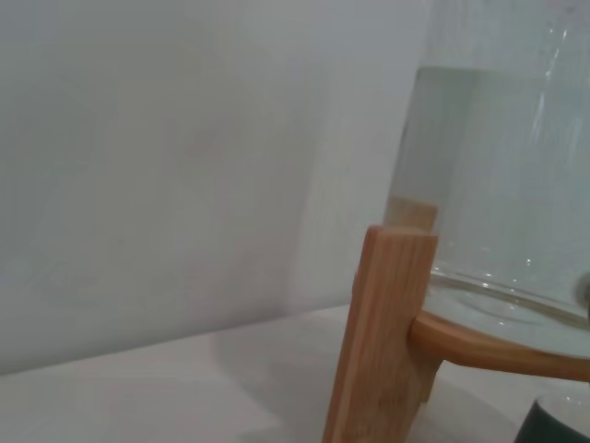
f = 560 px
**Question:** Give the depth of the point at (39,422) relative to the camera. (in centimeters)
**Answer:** Looks like 29.8 centimeters.

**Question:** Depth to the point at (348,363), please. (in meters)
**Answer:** 0.262 meters.

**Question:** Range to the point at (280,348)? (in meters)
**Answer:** It's 0.441 meters away.

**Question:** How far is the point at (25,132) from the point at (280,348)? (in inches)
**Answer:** Estimated: 9.5 inches.

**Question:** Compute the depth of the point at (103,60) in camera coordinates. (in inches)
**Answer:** The camera is 13.0 inches from the point at (103,60).

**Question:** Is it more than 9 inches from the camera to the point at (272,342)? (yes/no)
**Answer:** yes

